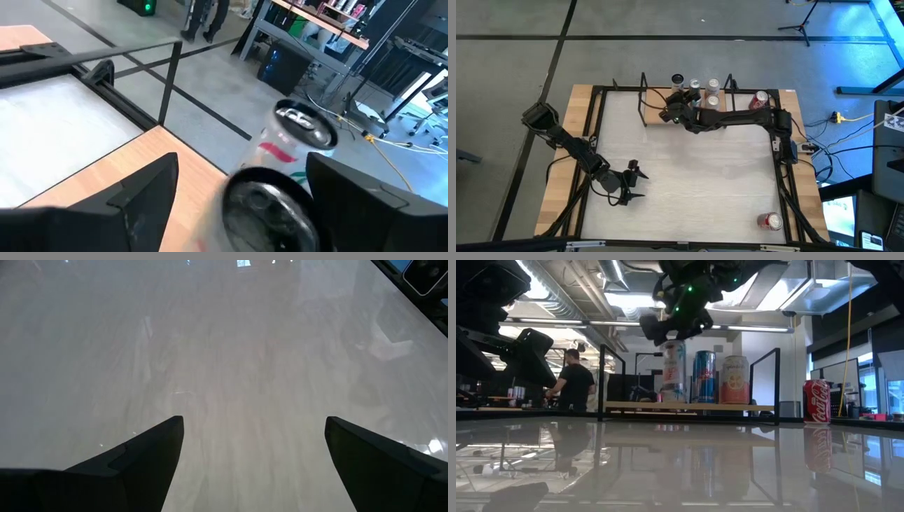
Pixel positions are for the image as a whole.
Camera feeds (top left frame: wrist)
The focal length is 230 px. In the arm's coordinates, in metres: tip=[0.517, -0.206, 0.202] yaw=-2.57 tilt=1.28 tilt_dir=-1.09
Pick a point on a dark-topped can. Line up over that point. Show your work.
Dark-topped can: pixel (269, 203)
Where the gripper would land: (231, 187)
Offset right in the picture ≈ 0.020 m
Offset up in the picture ≈ -0.008 m
Picture right, in the arm's axes = (cos(yaw), sin(yaw)) = (cos(-2.57), sin(-2.57)) = (-0.841, -0.541)
Picture up, in the arm's axes = (-sin(yaw), cos(yaw)) = (0.541, -0.841)
Move = offset right × picture right + offset up × picture up = 0.020 × (-0.841, -0.541) + (-0.008) × (0.541, -0.841) = (-0.021, -0.004) m
New position = tip + move = (0.517, -0.206) + (-0.021, -0.004) = (0.496, -0.210) m
Length of the move = √((-0.021)² + (-0.004)²) = 0.021 m
Lined up before the move (within 0.02 m)? 0.021 ≥ 0.02, so no
